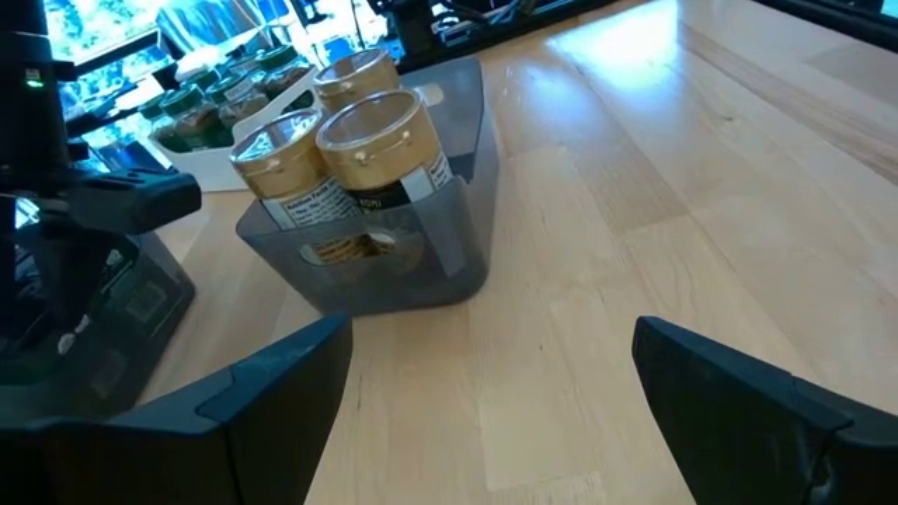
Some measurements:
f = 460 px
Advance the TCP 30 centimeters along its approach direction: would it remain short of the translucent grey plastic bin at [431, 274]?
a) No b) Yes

a) No

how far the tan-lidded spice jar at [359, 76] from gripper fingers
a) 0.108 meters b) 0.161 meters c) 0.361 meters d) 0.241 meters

d) 0.241 meters

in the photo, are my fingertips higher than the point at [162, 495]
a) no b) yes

b) yes

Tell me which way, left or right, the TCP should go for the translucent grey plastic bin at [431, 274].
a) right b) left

b) left

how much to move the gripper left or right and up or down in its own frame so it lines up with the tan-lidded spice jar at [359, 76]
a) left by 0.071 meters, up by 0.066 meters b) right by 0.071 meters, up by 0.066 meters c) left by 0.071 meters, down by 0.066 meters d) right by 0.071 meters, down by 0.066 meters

a) left by 0.071 meters, up by 0.066 meters

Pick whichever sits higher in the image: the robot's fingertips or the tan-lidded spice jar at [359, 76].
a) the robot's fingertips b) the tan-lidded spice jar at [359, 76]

b) the tan-lidded spice jar at [359, 76]

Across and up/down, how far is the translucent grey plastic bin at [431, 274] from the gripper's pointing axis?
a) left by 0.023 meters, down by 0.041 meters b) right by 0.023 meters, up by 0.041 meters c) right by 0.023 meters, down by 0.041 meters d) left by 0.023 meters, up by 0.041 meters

a) left by 0.023 meters, down by 0.041 meters

